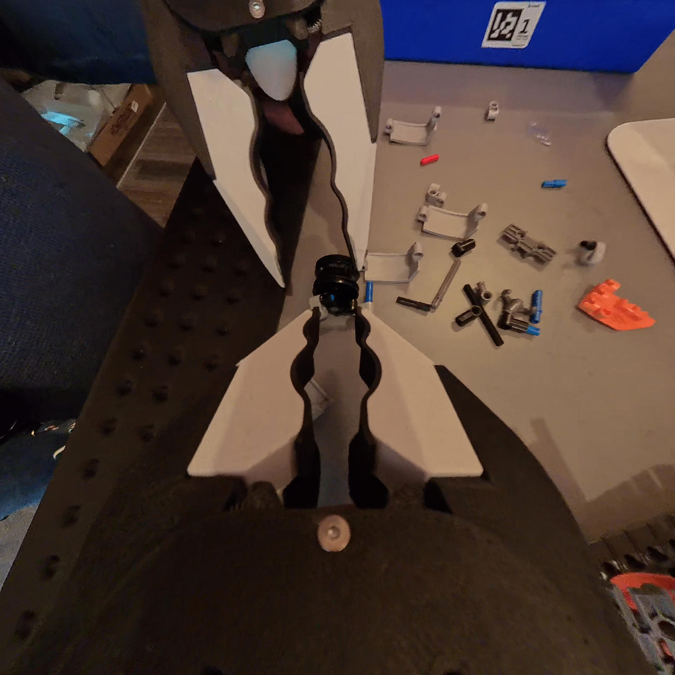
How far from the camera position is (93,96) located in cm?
165.3

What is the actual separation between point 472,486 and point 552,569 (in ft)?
0.054

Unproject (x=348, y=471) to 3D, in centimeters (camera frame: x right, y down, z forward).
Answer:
(0.6, 7.6, 16.1)

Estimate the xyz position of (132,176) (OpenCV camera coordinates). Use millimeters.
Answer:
(-1281, -1006, 1771)

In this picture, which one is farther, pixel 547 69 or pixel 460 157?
pixel 547 69

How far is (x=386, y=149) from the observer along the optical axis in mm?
251

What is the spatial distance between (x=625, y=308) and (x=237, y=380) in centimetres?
23.7

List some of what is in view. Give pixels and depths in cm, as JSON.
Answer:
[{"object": "blue bin", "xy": [584, 36], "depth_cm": 25.3}]

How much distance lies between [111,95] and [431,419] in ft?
8.726

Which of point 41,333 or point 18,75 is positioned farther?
point 18,75

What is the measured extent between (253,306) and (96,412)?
0.344 feet

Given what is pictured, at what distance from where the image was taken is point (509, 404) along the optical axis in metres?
0.170

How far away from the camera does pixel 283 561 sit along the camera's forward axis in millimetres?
46

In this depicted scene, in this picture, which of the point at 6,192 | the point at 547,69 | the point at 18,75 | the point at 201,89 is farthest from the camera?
the point at 18,75

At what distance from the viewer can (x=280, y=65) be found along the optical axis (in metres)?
0.137

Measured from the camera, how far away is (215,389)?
0.084m

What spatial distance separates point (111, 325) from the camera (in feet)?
0.631

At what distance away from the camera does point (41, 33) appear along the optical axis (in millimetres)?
203
